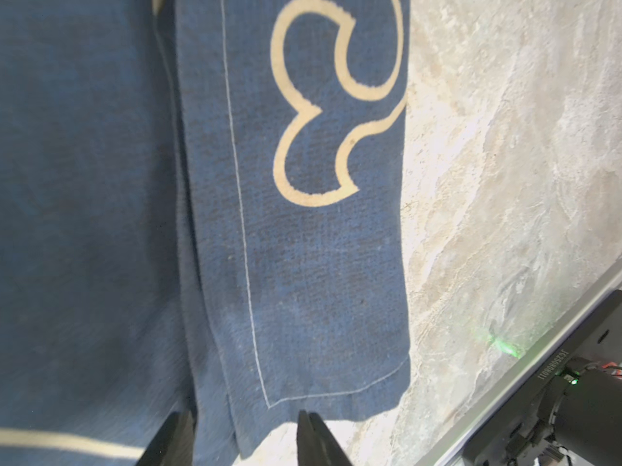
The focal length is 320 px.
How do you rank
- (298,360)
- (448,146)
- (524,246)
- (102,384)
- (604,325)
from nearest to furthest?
(102,384) → (298,360) → (448,146) → (524,246) → (604,325)

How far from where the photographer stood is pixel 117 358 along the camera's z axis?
10.4 cm

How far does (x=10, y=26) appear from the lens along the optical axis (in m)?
0.07

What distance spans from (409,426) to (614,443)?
155mm

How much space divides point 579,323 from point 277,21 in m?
0.34

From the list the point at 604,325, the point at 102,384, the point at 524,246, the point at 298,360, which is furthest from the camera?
the point at 604,325

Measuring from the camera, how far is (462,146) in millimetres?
190

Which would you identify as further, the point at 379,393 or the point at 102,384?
the point at 379,393

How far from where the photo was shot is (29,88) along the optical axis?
0.07 m

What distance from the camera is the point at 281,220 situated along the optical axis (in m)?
0.12

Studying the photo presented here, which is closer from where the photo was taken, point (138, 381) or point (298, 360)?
point (138, 381)

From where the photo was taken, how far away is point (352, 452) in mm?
203

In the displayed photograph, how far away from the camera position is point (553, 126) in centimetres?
23.0

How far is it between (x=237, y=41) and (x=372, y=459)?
231 mm

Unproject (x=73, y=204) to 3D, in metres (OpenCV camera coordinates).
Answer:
(-0.071, -0.008, 0.085)

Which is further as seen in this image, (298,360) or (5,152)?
(298,360)

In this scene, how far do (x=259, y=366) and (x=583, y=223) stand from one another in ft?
0.88

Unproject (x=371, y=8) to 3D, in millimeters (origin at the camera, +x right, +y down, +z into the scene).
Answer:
(20, -74, 120)

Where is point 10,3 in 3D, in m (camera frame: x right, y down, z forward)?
(-0.074, -0.053, 0.067)

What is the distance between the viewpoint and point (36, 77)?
73 mm

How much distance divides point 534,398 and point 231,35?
0.32m

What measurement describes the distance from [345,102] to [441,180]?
86 mm

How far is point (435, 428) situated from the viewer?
0.24 metres
